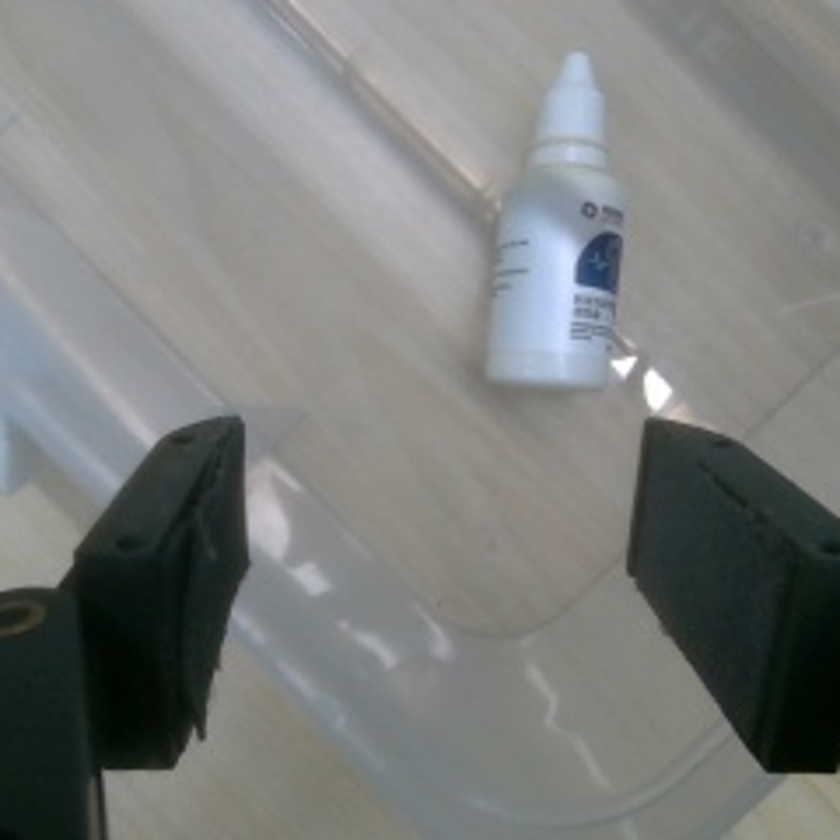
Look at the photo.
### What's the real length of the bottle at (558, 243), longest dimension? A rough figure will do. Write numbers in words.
eighty-six millimetres

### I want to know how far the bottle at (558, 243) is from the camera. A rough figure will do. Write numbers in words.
one hundred eighty-one millimetres

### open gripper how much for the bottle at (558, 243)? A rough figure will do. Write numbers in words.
twenty-nine millimetres

